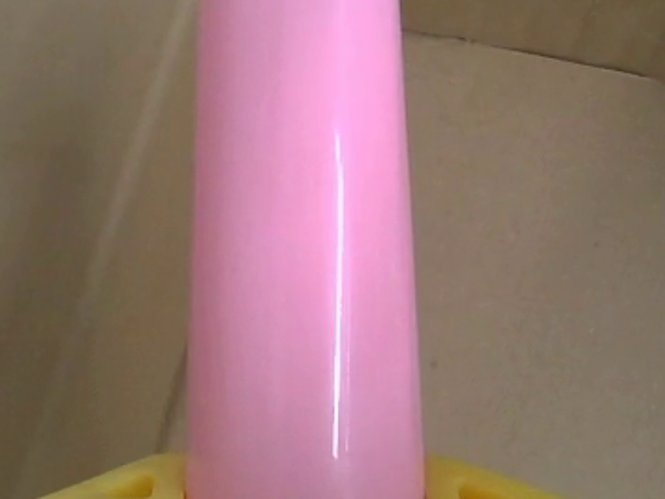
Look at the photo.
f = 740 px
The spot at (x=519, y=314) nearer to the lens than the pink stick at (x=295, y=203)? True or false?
false
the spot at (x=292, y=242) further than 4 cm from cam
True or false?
true
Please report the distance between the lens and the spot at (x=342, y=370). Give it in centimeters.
Depth: 7.3 cm.
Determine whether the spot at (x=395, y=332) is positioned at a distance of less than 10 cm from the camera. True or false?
true
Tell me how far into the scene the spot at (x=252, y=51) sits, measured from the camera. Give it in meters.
About 0.078 m.
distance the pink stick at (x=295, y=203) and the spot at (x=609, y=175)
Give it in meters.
Approximately 0.154 m.
